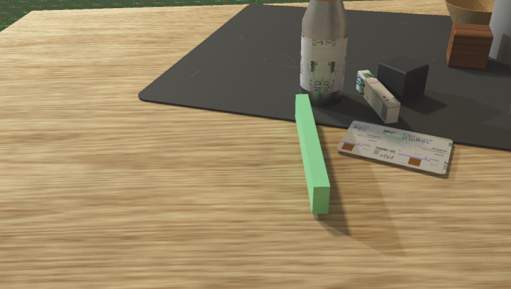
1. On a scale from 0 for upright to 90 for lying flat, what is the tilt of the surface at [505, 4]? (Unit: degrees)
0
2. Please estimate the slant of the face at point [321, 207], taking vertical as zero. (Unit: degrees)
0
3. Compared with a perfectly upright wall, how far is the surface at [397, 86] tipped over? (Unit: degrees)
0
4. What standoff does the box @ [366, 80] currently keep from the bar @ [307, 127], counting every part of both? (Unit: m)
0.07
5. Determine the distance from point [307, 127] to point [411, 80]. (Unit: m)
0.14
